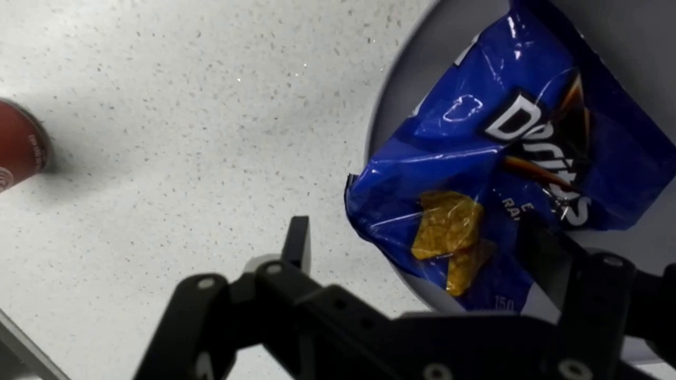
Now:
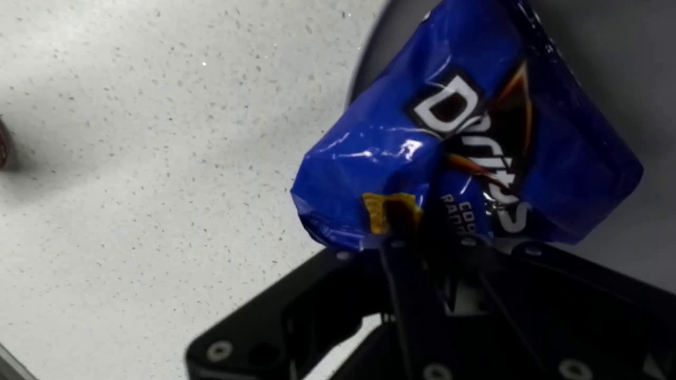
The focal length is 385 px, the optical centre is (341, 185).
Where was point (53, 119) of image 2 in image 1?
[92, 126]
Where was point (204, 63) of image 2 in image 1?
[238, 79]
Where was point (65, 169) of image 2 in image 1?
[101, 172]
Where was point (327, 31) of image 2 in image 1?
[353, 54]
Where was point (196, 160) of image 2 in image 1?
[226, 165]
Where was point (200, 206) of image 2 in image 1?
[228, 207]
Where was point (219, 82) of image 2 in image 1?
[252, 96]
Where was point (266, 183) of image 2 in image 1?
[291, 187]
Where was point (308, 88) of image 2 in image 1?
[334, 104]
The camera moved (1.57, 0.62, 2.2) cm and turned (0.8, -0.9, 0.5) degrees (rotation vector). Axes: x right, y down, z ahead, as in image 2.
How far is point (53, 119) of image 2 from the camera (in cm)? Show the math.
In image 1: (92, 126)
Lens distortion: small
With the camera's turn undone = (92, 126) rotated by (-0.8, 0.9, -0.5) degrees = (100, 134)
Disparity in x = 100 - 53 = 47 px
Pixels from centre = 100 - 341 = -241 px
Depth = (focal length × move right - pixels from centre × move ahead) / disparity = (385 × 1.57 - (-241) × 2.2) / 47 = (604.45 - (-530.2)) / 47 = 1134.65 / 47 = 24.1 cm
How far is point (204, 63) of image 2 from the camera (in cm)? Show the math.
In image 1: (238, 79)
Lens distortion: small
With the camera's turn undone = (238, 79) rotated by (-0.8, 0.9, -0.5) degrees = (244, 86)
Disparity in x = 244 - 204 = 40 px
Pixels from centre = 244 - 341 = -97 px
Depth = (focal length × move right - pixels from centre × move ahead) / disparity = (385 × 1.57 - (-97) × 2.2) / 40 = (604.45 - (-213.4)) / 40 = 817.85 / 40 = 20.4 cm
